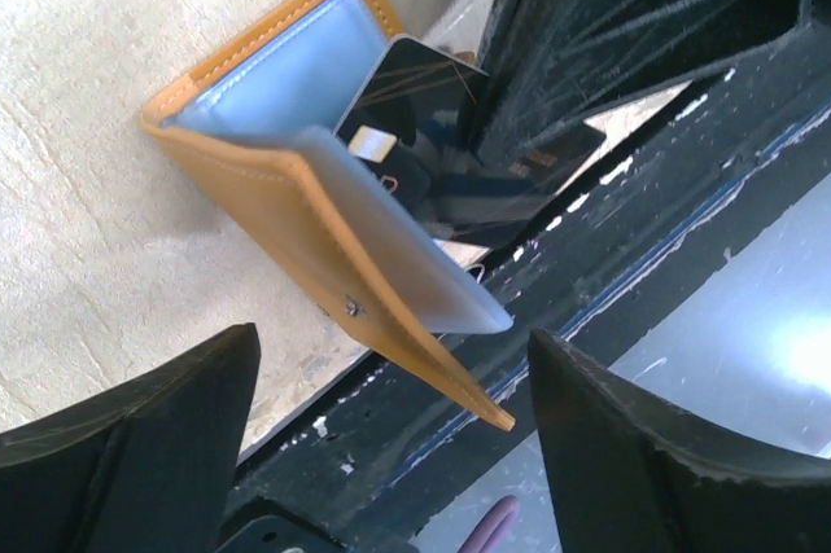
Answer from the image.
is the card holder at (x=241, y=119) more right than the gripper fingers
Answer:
No
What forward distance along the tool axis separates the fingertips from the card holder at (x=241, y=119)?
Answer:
5 centimeters
